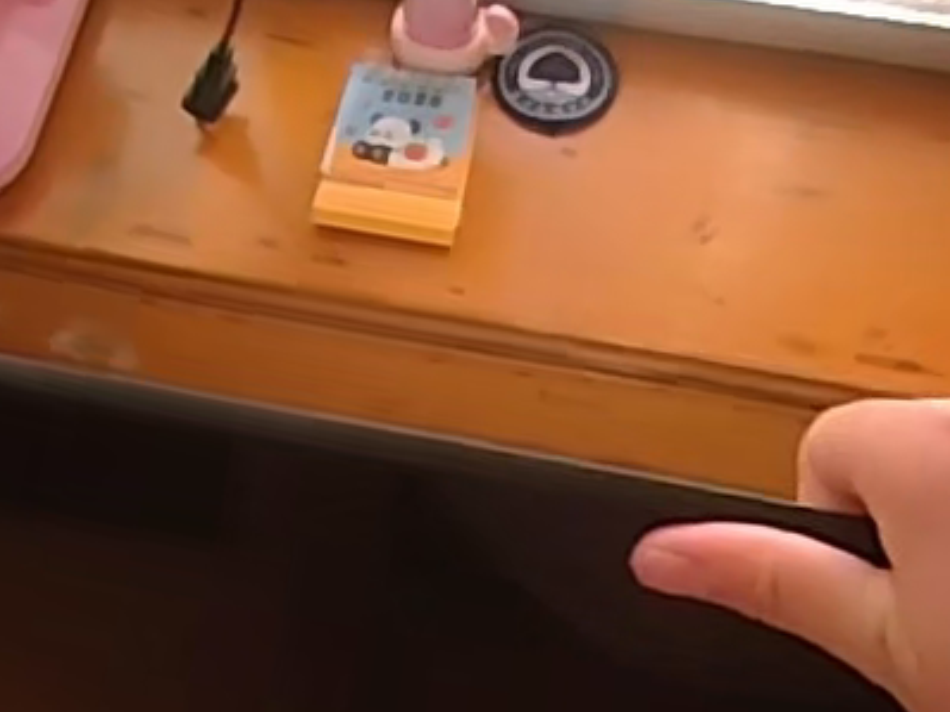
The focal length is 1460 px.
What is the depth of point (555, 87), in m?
0.690
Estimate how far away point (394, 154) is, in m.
0.660
